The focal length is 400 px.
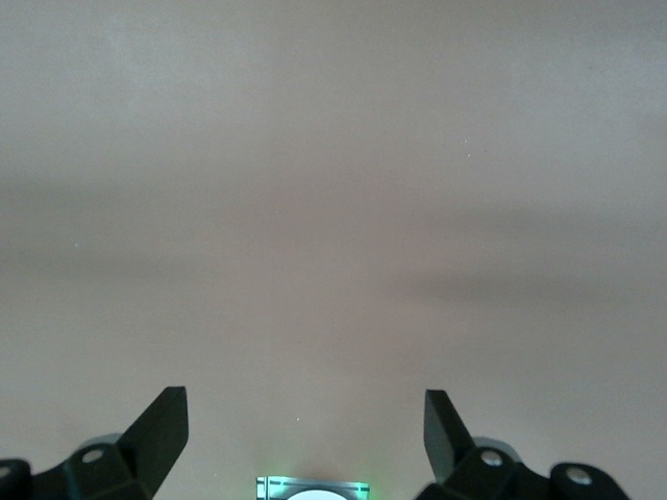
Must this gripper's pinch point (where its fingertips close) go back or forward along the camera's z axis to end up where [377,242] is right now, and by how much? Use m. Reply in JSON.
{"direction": "forward", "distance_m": 0.384}

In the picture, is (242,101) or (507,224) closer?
(242,101)

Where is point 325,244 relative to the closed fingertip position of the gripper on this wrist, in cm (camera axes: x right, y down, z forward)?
(-0.4, -7.0, 38.8)

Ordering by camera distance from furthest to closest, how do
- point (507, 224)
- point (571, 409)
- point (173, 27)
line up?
1. point (571, 409)
2. point (507, 224)
3. point (173, 27)

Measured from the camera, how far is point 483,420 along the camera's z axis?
62.1 cm

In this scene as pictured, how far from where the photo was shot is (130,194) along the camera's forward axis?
21.15 inches

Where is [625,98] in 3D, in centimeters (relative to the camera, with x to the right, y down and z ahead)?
(35.1, -18.6, 48.4)

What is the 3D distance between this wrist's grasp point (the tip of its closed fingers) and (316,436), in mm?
536

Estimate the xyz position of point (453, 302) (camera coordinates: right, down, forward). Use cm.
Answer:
(16.6, 7.2, 56.7)

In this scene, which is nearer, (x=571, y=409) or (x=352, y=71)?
(x=352, y=71)

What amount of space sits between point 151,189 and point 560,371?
2.088 ft

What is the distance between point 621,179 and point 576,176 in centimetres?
5.7

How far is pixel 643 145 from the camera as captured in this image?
0.499 metres

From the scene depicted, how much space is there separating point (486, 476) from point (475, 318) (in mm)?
504

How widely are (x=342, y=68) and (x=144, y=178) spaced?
29.3 cm

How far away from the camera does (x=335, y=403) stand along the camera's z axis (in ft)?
2.045

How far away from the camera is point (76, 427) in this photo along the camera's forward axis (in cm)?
65.6

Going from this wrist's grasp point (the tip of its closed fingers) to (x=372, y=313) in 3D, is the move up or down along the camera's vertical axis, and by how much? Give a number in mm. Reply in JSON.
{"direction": "down", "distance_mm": 28}

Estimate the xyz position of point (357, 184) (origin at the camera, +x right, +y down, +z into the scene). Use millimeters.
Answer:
(28, -87, 528)

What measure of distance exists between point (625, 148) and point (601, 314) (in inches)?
8.95

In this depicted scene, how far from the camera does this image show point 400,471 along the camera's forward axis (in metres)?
0.658

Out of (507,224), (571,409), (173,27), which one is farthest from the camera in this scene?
(571,409)

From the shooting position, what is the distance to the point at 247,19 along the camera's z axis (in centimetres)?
47.2

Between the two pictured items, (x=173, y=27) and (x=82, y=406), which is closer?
(x=173, y=27)

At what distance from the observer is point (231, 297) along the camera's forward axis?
22.73 inches

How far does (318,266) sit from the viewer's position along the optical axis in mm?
560

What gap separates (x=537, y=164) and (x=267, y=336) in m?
0.437
